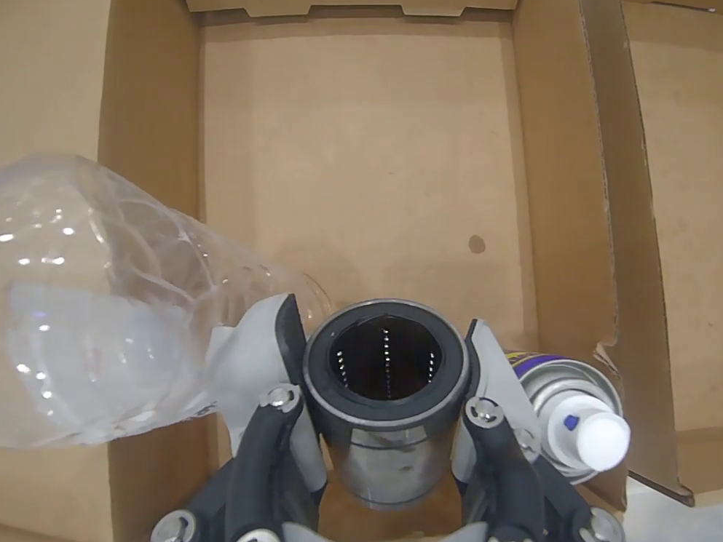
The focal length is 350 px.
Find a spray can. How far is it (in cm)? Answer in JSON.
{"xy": [580, 414], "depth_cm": 10.8}
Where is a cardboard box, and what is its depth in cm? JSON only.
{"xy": [722, 36], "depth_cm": 22.7}
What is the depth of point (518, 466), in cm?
7.7
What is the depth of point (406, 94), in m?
0.21
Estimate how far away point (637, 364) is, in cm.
16.7
